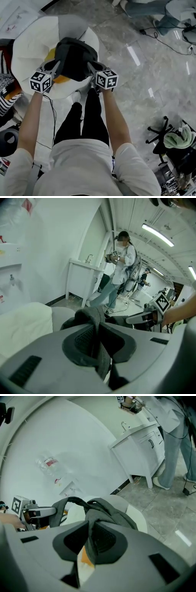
1. The point at [102, 471] is how far from the camera, in mm?
Roughly 947 mm.
2. Find the real distance, not the image one, between the point at [134, 479] and the point at [114, 473]. [mm]
Roughly 495 mm.
3. How much farther than the point at [86, 470] is the point at [132, 486] from the camera, in mm?
Roughly 148 mm.
4. For my depth test, please say which of the point at [56, 485] and the point at [114, 473] is the farther object.
The point at [114, 473].
5. is the camera less than 500 mm away from the point at [134, 479]
True or false?
False.
